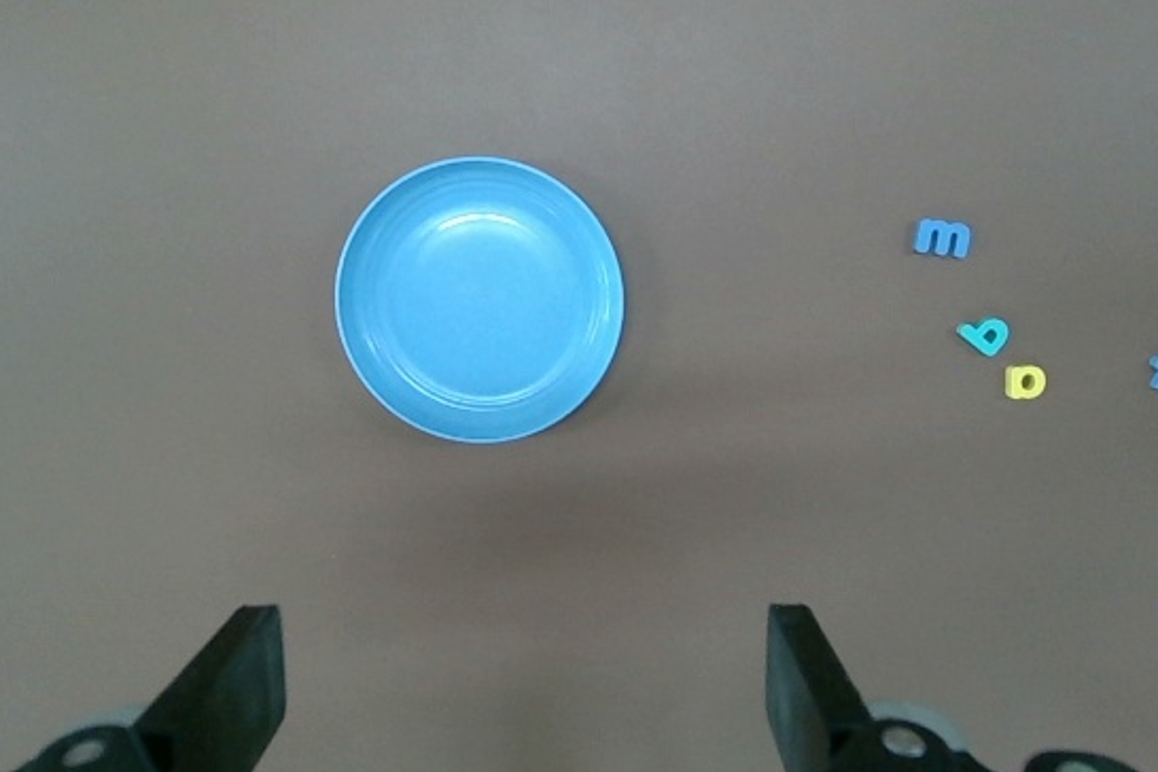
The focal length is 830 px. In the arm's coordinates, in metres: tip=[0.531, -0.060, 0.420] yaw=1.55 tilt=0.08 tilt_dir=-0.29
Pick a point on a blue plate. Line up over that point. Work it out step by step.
Blue plate: pixel (480, 287)
Going straight down, the gripper lands at: (577, 303)
Error right in the picture ~ -0.068 m
Error up in the picture ~ 0.012 m
Picture right, in the arm's axes = (cos(yaw), sin(yaw)) = (cos(1.55), sin(1.55)) = (0.021, 1.000)
Picture up, in the arm's axes = (-sin(yaw), cos(yaw)) = (-1.000, 0.021)
Move = error right * picture right + error up * picture up = -0.068 * (0.021, 1.000) + 0.012 * (-1.000, 0.021) = (-0.013, -0.068) m
Goal = tip + move = (0.531, -0.060) + (-0.013, -0.068) = (0.518, -0.128) m
Distance to move = sqrt((-0.013)**2 + (-0.068)**2) = 0.069 m
Lined up to begin with (within 0.02 m)? 0.069 >= 0.02, so no
